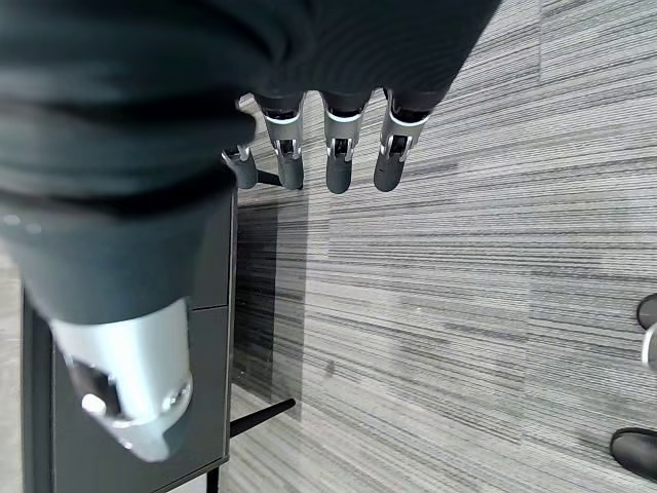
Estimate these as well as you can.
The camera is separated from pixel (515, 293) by 0.552 metres.
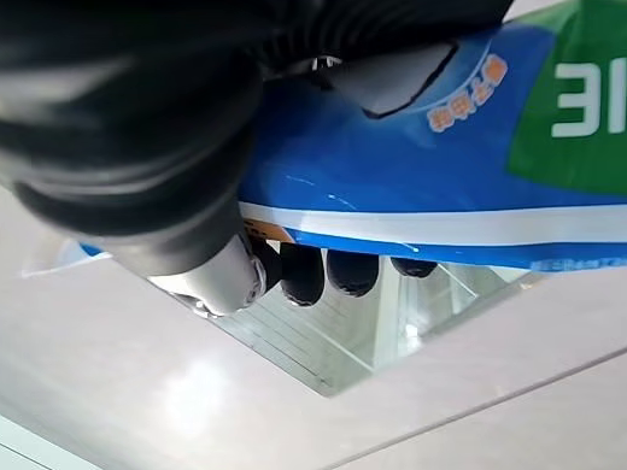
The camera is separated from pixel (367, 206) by 0.099 metres.
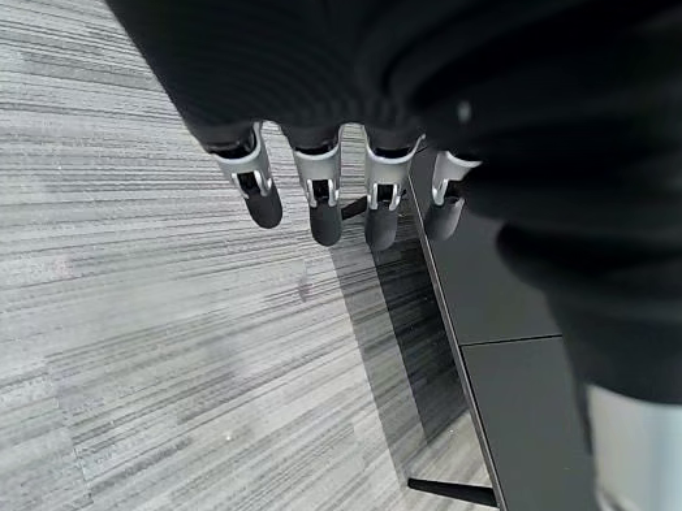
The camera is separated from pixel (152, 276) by 0.636 metres.
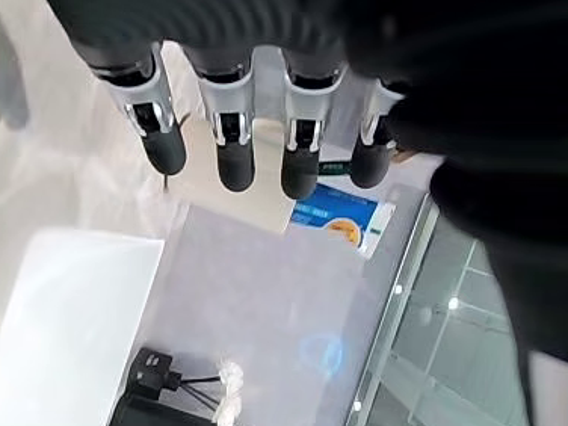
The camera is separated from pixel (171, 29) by 0.091 metres.
